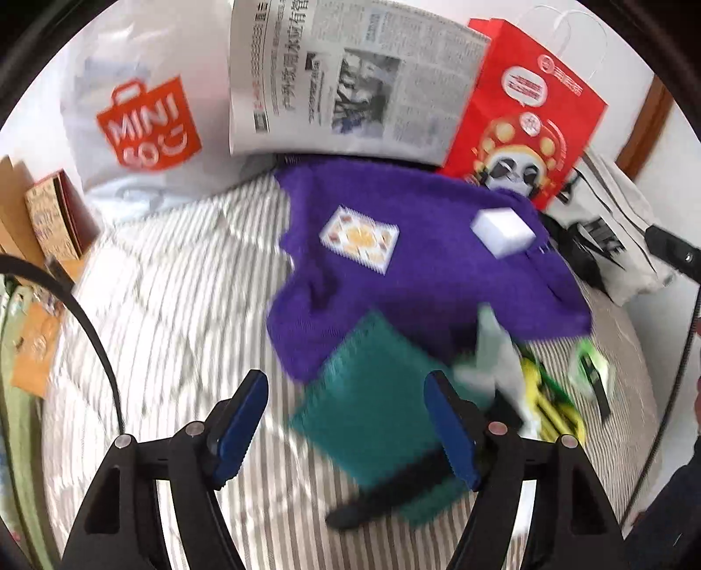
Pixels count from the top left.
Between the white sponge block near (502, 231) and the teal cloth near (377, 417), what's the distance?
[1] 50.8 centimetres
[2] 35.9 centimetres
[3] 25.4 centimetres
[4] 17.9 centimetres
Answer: 3
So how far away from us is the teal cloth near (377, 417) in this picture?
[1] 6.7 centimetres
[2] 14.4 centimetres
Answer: 2
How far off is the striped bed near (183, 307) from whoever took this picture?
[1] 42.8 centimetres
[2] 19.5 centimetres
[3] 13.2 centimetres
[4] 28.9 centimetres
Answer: 2
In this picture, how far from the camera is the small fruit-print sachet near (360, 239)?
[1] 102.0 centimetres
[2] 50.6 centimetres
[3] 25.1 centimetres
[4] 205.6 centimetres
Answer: 3
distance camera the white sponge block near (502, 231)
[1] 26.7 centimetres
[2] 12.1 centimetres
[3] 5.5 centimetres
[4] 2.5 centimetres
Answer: 1
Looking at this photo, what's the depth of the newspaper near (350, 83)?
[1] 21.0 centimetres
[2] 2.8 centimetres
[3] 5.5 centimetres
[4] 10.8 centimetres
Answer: 1
